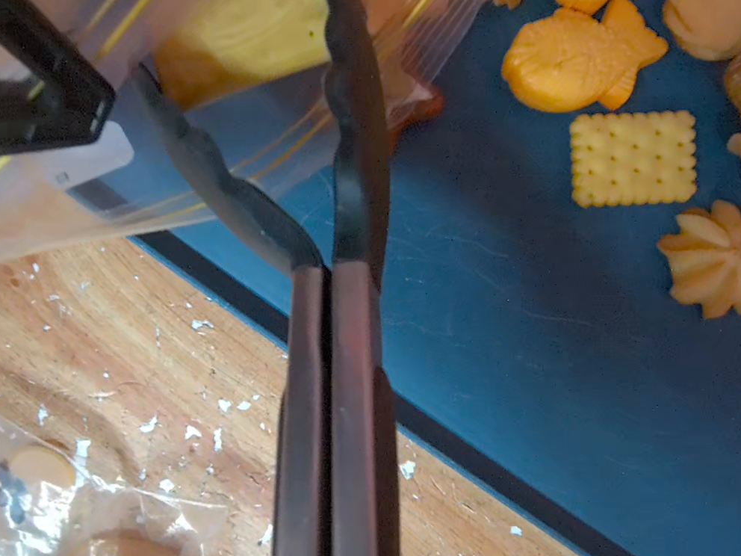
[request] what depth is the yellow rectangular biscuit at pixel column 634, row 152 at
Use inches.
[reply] 7.7 inches
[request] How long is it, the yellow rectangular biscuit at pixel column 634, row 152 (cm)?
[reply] 4.8 centimetres
